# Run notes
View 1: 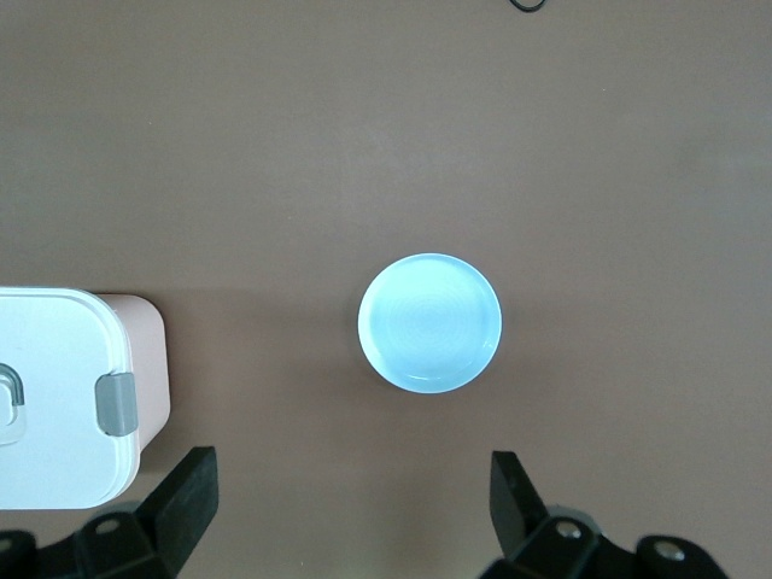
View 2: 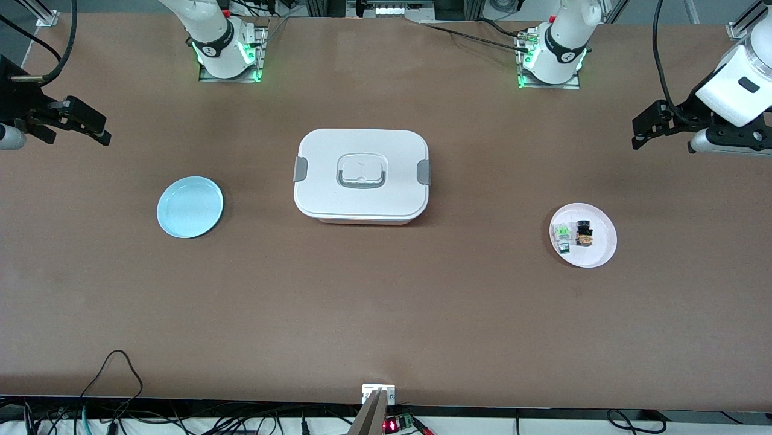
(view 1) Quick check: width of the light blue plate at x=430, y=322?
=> ~18.5 cm
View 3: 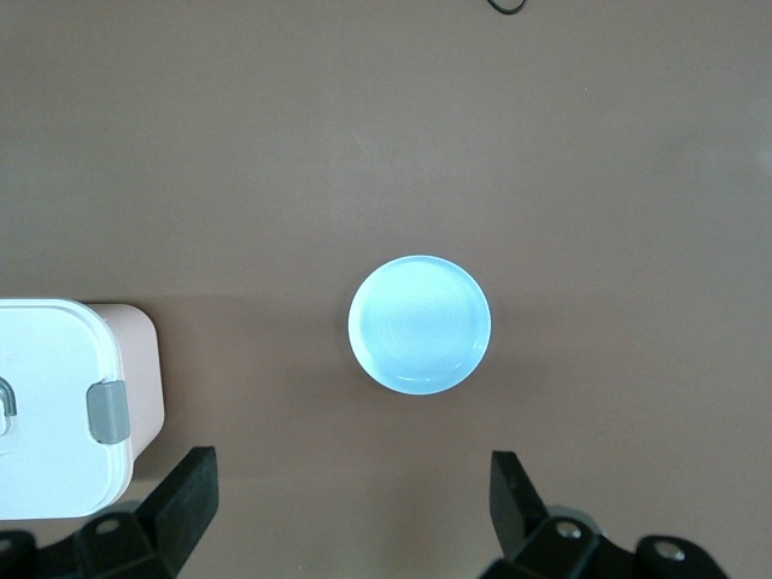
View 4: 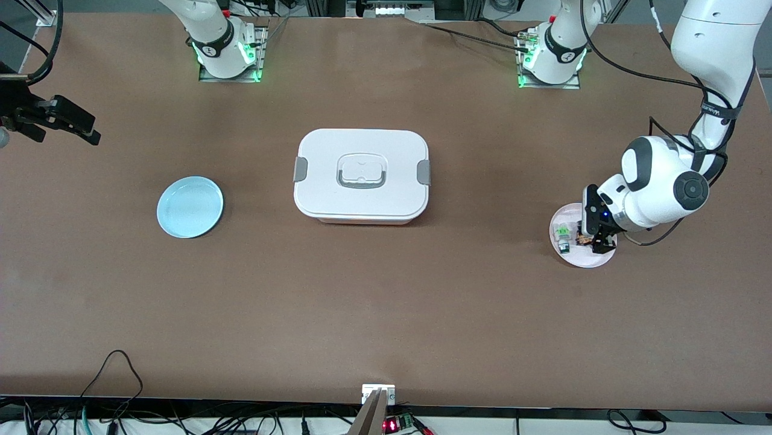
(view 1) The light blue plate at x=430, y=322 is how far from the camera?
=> ~61.1 cm
